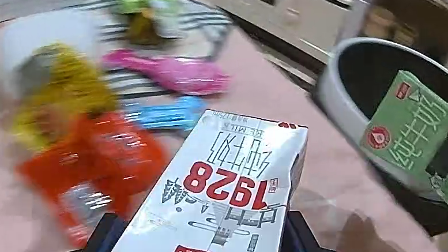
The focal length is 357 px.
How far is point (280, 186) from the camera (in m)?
0.117
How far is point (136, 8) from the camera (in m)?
0.313
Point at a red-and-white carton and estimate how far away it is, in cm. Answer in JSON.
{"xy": [217, 206], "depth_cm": 11.0}
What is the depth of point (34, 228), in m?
0.183
